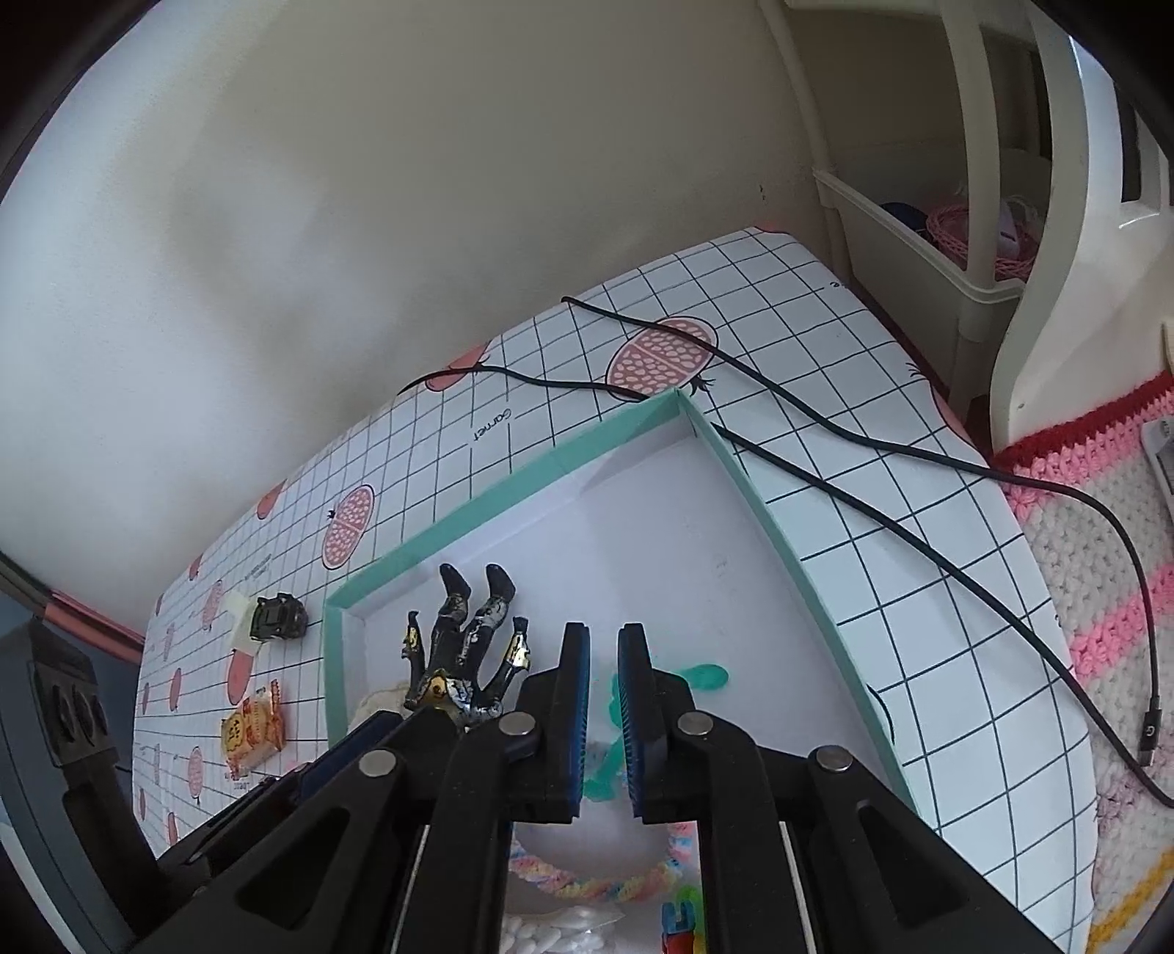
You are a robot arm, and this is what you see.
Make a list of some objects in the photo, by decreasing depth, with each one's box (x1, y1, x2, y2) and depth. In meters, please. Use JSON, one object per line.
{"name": "small black plastic object", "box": [250, 593, 307, 643], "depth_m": 0.264}
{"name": "orange snack packet", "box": [221, 680, 285, 780], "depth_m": 0.228}
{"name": "black action figure", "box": [402, 564, 530, 727], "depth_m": 0.161}
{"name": "green plastic toy", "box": [583, 663, 729, 801], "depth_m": 0.137}

